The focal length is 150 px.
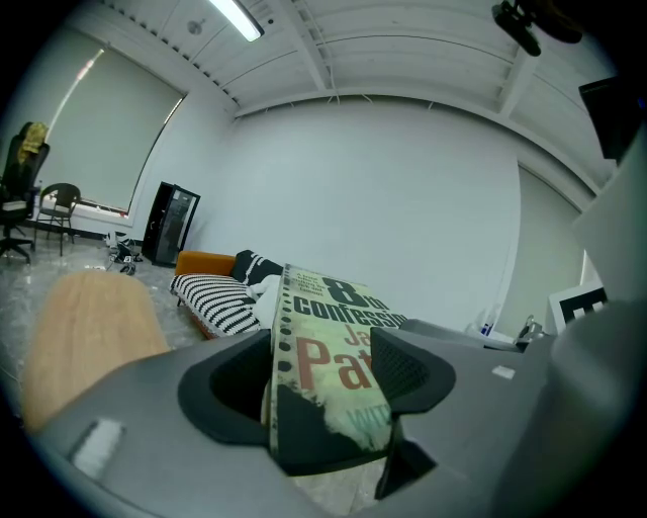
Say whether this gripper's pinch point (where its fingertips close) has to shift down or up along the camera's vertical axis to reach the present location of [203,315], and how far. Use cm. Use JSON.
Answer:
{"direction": "down", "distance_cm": 29.6}

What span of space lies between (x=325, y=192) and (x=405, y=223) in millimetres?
718

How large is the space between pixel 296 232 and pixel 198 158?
7.688 ft

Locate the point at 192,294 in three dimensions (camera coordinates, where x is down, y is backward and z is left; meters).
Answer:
(0.263, -0.812, 0.862)

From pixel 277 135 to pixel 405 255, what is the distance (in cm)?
204.3

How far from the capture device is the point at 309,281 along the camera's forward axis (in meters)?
0.162

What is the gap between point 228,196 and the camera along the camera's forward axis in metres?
1.795

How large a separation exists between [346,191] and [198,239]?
89.33 inches

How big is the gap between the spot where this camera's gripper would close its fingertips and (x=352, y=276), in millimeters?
1047

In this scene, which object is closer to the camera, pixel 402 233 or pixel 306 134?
pixel 402 233

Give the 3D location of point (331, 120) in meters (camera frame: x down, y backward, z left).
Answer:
(-1.489, -1.366, -0.089)

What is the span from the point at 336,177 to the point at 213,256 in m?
1.302

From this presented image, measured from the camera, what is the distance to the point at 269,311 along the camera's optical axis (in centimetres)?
72.9

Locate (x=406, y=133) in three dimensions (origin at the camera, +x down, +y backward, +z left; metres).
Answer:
(-1.118, -1.068, -0.765)

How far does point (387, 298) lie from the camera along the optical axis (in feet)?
3.345

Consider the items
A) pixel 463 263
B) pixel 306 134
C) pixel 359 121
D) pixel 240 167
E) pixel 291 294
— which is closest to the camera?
pixel 291 294

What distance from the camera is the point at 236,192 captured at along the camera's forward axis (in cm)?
174.6

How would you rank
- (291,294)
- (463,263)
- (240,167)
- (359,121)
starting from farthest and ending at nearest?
1. (240,167)
2. (359,121)
3. (463,263)
4. (291,294)

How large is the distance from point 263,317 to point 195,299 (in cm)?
50.7

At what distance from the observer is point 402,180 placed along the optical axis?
1060mm

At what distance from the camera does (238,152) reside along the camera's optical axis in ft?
6.189

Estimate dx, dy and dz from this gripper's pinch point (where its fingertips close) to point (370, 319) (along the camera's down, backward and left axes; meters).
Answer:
(0.007, -0.024, -0.037)

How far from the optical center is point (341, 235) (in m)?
1.196

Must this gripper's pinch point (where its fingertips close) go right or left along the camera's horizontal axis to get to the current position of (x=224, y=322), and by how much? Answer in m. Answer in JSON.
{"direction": "left", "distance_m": 0.539}

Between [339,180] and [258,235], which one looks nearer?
[339,180]

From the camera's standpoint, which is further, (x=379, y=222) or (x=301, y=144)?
(x=301, y=144)

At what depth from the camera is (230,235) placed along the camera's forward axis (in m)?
1.679
